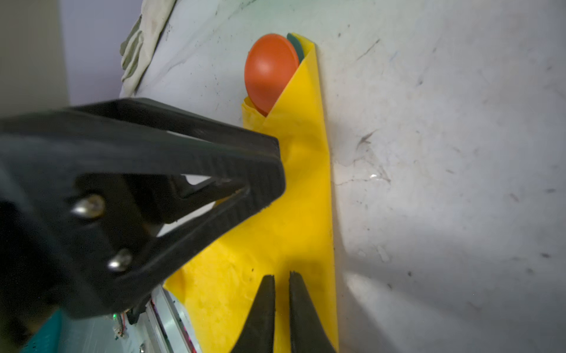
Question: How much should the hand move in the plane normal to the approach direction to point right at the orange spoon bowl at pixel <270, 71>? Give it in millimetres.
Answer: Left 4 millimetres, then up 84 millimetres.

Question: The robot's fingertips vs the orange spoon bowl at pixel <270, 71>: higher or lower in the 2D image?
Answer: Lower.

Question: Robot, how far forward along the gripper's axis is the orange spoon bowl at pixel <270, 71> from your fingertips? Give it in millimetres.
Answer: About 69 millimetres.

